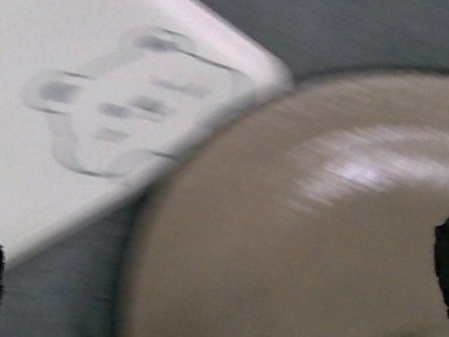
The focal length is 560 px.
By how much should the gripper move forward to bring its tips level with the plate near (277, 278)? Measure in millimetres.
About 79 mm.

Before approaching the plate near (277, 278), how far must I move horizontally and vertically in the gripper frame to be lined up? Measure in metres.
0.036 m to the right, 0.088 m down.

